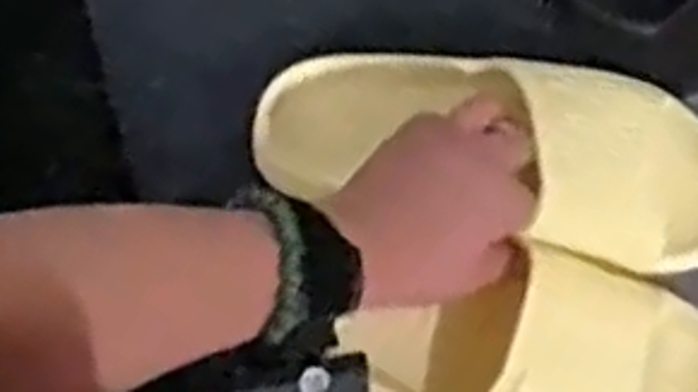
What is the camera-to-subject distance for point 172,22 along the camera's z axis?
77.6 cm

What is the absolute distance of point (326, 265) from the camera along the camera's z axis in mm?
591

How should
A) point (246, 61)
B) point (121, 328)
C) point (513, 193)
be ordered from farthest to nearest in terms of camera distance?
point (246, 61) > point (513, 193) > point (121, 328)

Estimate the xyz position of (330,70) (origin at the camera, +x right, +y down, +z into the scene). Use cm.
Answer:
(-1.0, -6.7, 71.6)

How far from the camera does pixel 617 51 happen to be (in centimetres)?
73.8

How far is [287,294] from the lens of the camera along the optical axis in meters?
0.577

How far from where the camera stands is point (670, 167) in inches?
27.80

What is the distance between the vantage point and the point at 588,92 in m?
0.695

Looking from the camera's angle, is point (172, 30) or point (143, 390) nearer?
point (143, 390)

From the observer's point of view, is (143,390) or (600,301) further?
(600,301)

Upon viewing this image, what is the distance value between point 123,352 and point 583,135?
0.266 meters

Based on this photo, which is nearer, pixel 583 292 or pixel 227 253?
pixel 227 253

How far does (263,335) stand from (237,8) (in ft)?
0.841

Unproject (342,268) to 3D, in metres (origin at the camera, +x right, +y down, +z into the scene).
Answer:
(-0.003, 0.031, 0.592)

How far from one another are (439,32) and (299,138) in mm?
112

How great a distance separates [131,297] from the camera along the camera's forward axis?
21.25 inches

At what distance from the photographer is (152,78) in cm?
77.9

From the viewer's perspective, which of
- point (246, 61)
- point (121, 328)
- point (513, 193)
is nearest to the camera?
point (121, 328)

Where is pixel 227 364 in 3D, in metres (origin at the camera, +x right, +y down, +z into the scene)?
(-0.051, 0.071, 0.579)

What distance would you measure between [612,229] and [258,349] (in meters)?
0.205

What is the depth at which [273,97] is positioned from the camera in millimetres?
716

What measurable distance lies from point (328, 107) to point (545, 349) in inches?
6.59

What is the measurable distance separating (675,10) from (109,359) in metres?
0.370
